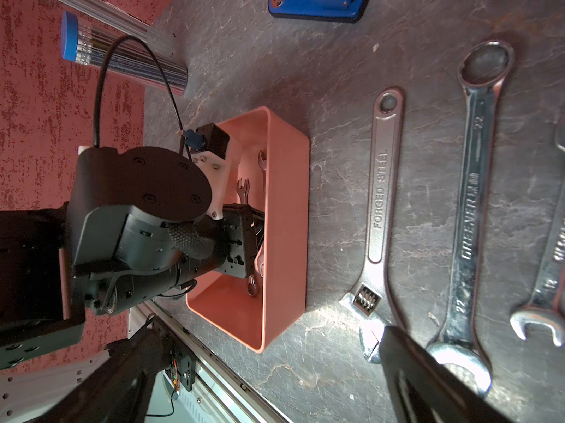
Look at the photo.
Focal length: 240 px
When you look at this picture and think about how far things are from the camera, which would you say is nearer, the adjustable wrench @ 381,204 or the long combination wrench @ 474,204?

long combination wrench

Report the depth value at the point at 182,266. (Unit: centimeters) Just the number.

20.0

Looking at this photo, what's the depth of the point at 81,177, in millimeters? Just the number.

122

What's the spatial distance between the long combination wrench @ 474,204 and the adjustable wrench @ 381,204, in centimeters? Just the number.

7.0

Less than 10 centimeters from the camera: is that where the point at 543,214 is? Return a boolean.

false

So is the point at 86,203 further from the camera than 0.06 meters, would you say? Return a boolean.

true

